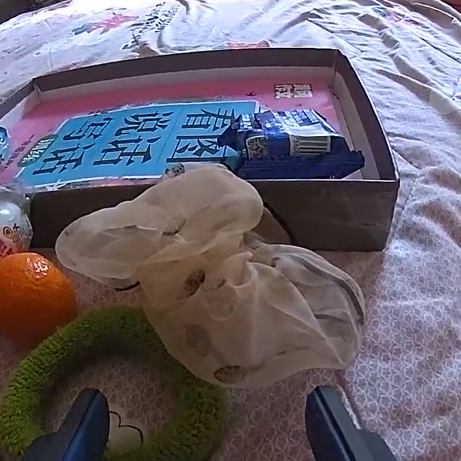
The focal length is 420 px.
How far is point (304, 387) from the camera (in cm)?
14.1
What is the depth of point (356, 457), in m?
0.082
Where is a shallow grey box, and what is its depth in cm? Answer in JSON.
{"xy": [342, 216], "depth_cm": 17.3}
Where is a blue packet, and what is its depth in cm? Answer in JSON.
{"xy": [285, 141], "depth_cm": 19.2}
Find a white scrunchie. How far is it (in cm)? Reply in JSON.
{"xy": [214, 276], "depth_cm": 10.5}
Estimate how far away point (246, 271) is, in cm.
10.7
